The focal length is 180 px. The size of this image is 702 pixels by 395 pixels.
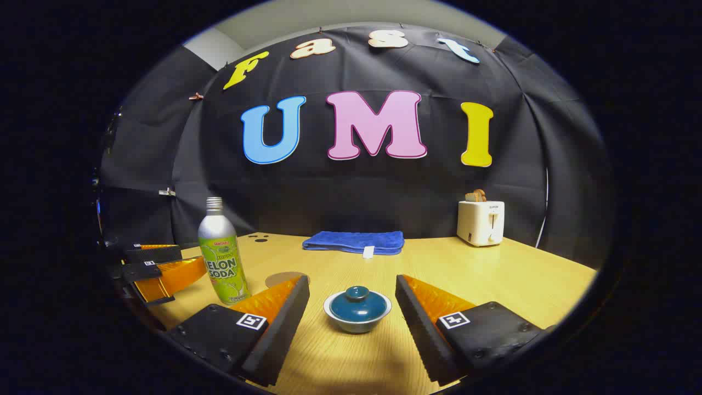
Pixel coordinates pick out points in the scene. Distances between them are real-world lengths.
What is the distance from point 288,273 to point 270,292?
11.69 inches

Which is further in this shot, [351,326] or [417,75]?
[417,75]

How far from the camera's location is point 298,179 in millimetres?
746

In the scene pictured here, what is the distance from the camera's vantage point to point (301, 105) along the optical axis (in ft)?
2.15

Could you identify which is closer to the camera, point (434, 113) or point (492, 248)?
point (492, 248)

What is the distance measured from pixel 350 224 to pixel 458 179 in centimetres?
52.3

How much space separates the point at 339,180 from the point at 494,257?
0.66 meters

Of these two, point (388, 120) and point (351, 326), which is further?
point (388, 120)

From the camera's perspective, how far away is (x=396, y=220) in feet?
2.41

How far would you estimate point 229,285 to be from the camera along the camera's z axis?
191 mm

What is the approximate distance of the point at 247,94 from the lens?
0.65 m

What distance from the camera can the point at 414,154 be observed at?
64.6 centimetres

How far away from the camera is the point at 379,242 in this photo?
63.0 cm

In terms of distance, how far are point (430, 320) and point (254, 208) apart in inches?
36.41

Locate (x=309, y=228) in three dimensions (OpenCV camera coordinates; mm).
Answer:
(-198, 138, 805)

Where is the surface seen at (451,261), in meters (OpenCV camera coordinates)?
(0.282, 0.191, 0.417)

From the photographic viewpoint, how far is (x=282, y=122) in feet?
2.24

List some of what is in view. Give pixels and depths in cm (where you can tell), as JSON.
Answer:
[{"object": "table", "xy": [493, 274]}, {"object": "bottle", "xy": [222, 255], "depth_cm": 19.0}, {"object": "teacup", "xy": [357, 311], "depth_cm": 16.4}]
